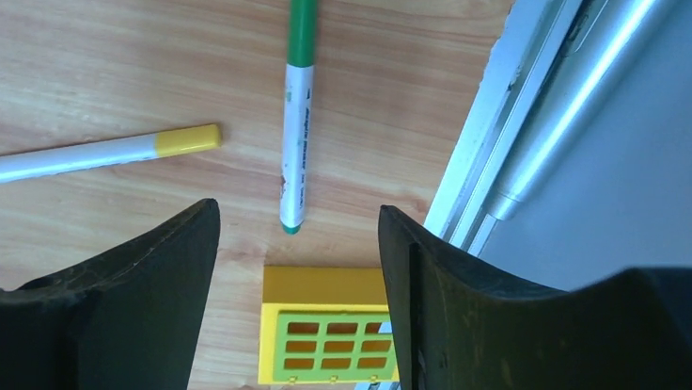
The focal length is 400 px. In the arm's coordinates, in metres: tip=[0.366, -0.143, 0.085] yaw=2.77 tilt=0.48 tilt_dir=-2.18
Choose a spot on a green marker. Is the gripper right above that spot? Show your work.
Green marker: at (299, 126)
Spot straight below the gripper: (288, 153)
Error right in the image ≈ 0.006 m
Error up in the image ≈ 0.013 m
Image right, in the arm's axes = (cos(yaw), sin(yaw)) = (cos(2.77), sin(2.77)) = (-0.932, 0.363)
Image up, in the arm's axes = (-sin(yaw), cos(yaw)) = (-0.363, -0.932)
Move = error right * image right + error up * image up = 0.006 * (-0.932, 0.363) + 0.013 * (-0.363, -0.932) = (-0.010, -0.010) m
Goal = tip + move = (0.366, -0.143) + (-0.010, -0.010) = (0.356, -0.153) m
Length of the move = sqrt((-0.010)^2 + (-0.010)^2) = 0.014 m
Lined up (within 0.02 m)? 0.014 < 0.02, so yes
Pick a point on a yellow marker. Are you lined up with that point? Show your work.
Yellow marker: at (98, 154)
Spot straight below the gripper: (288, 153)
Error right in the image ≈ -0.093 m
Error up in the image ≈ 0.001 m
Image right, in the arm's axes = (cos(yaw), sin(yaw)) = (cos(2.77), sin(2.77)) = (-0.932, 0.363)
Image up, in the arm's axes = (-sin(yaw), cos(yaw)) = (-0.363, -0.932)
Move = error right * image right + error up * image up = -0.093 * (-0.932, 0.363) + 0.001 * (-0.363, -0.932) = (0.086, -0.035) m
Goal = tip + move = (0.366, -0.143) + (0.086, -0.035) = (0.452, -0.178) m
Length of the move = sqrt(0.086^2 + (-0.035)^2) = 0.093 m
Lined up (within 0.02 m)? 0.093 >= 0.02, so no
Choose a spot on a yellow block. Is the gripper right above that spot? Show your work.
Yellow block: at (322, 334)
Spot straight below the gripper: (288, 153)
Error right in the image ≈ 0.014 m
Error up in the image ≈ -0.103 m
Image right, in the arm's axes = (cos(yaw), sin(yaw)) = (cos(2.77), sin(2.77)) = (-0.932, 0.363)
Image up, in the arm's axes = (-sin(yaw), cos(yaw)) = (-0.363, -0.932)
Move = error right * image right + error up * image up = 0.014 * (-0.932, 0.363) + (-0.103) * (-0.363, -0.932) = (0.024, 0.101) m
Goal = tip + move = (0.366, -0.143) + (0.024, 0.101) = (0.390, -0.042) m
Length of the move = sqrt(0.024^2 + 0.101^2) = 0.104 m
Lined up (within 0.02 m)? 0.104 >= 0.02, so no
